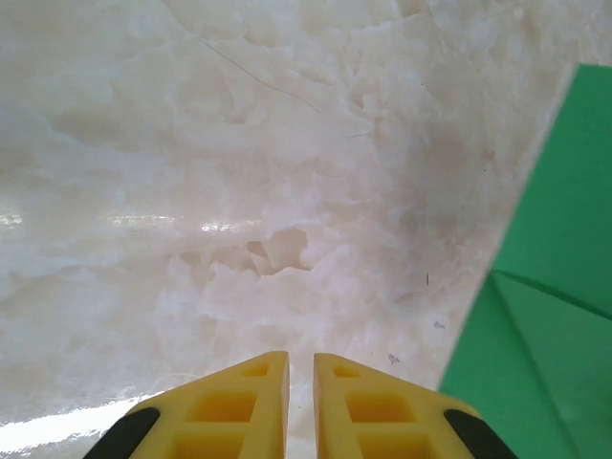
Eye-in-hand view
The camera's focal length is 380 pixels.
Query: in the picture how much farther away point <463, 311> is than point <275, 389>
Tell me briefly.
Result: 24.6 cm more distance.
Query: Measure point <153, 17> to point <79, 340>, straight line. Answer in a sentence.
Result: That's roughly 15.0 cm.
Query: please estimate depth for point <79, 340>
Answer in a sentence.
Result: That's 16.7 cm.
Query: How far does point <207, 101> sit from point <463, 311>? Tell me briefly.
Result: Close to 26.2 cm.
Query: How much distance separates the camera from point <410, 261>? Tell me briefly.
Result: Close to 27.8 cm.
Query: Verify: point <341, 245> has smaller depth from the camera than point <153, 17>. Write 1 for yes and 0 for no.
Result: 0
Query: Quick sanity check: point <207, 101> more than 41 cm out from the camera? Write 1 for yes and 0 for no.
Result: 0
